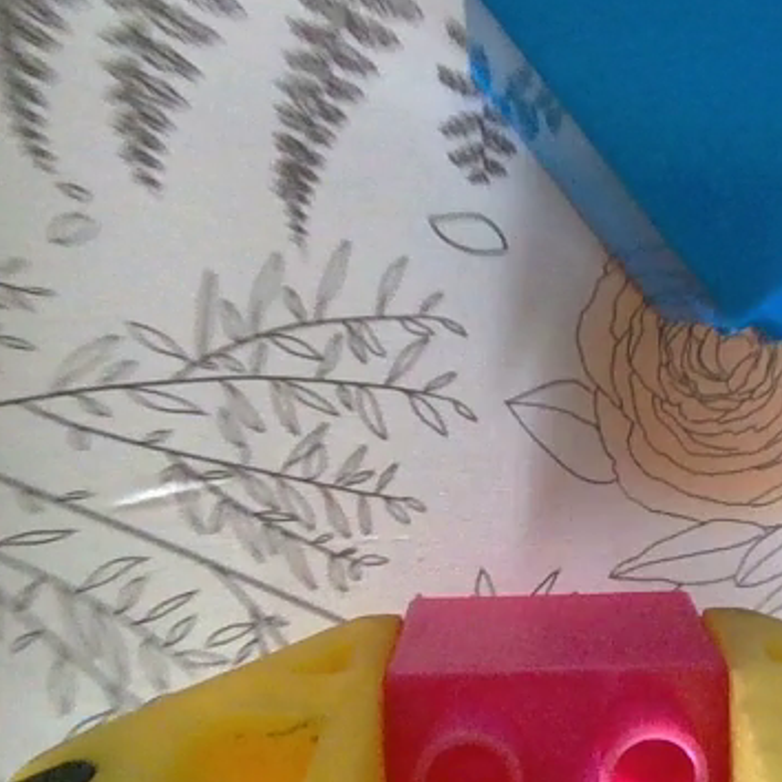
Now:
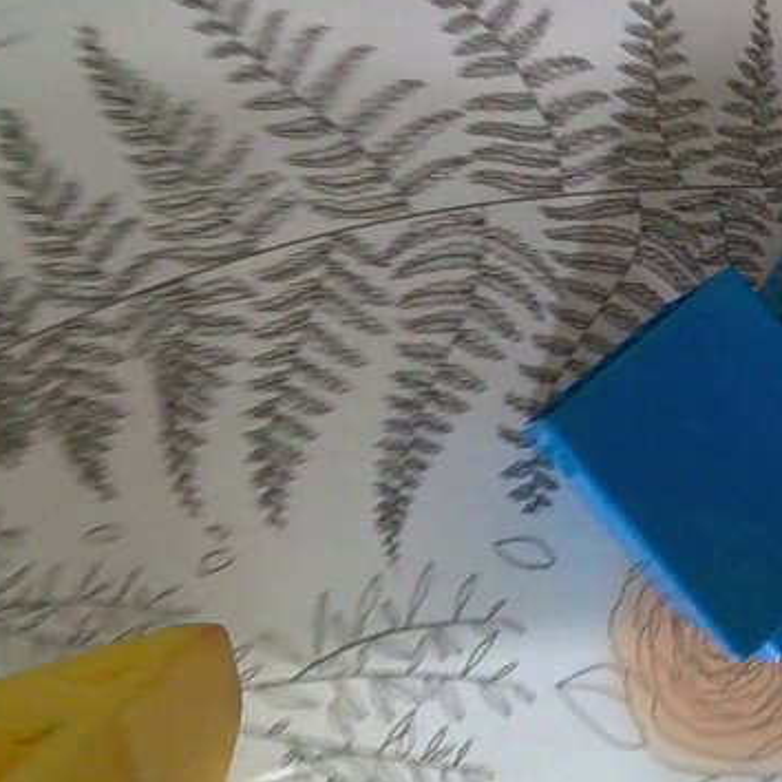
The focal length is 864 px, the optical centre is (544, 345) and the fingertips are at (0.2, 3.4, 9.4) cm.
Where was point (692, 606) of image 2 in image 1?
[669, 249]
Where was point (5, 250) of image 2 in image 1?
out of view
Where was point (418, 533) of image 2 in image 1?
[330, 203]
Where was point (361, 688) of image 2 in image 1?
[260, 392]
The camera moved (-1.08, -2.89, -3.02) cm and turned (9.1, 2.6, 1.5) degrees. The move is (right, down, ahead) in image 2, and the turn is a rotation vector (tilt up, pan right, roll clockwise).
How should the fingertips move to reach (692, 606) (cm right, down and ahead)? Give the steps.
In image 1: (669, 249)
Lens distortion: small
Without the rotation = (669, 249) rotated by (-9.1, -2.6, -1.5) degrees = (628, 384)
Parallax in y = 384 - 606 = -222 px
Pixels from centre = 384 - 345 = 39 px
Depth = (focal length * move down - pixels from centre * move ahead) / parallax = (864 * (-2.89) - 39 * (-3.02)) / (-222) = (-2496.96 - (-117.78)) / (-222) = -2379.18 / (-222) = 10.7 cm
Right of the camera = (x - centre x) * depth / focal length = (692 - 544) * 10.7 / 864 = 1.8 cm
Down from the camera = (y - centre y) * depth / focal length = (606 - 345) * 10.7 / 864 = 3.2 cm
Offset = (right, down, depth) - fingertips = (1.8, 3.2, 10.7) - (0.2, 3.4, 9.4) = (1.6, -0.2, 1.3) cm
Between the fingers? maybe
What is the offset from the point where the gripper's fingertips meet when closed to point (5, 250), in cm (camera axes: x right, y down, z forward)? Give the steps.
In image 1: out of view, so can't triangulate
Depth ~ 13.0 cm
Right of the camera = (x - centre x) * depth / focal length = (5 - 544) * 13.0 / 864 = -8.1 cm
Down from the camera = (y - centre y) * depth / focal length = (250 - 345) * 13.0 / 864 = -1.4 cm
Offset = (right, down, depth) - fingertips = (-8.1, -1.4, 13.0) - (0.2, 3.4, 9.4) = (-8.3, -4.8, 3.6) cm
Between the fingers? no
